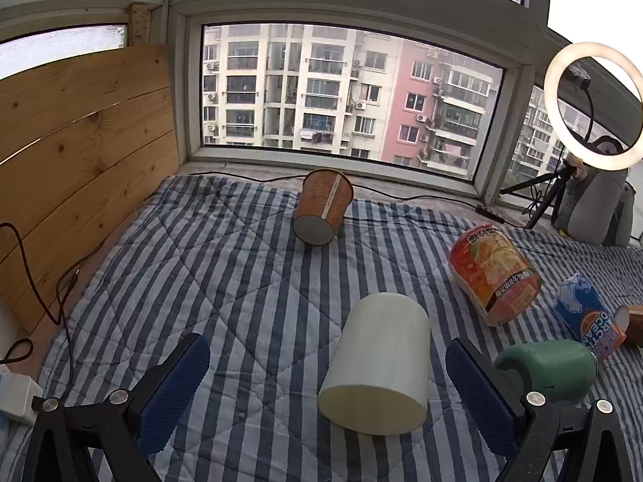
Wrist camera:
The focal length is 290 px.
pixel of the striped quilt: (243, 287)
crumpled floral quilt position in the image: crumpled floral quilt not found
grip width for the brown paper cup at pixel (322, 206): 6.1 cm
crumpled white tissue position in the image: not in the image
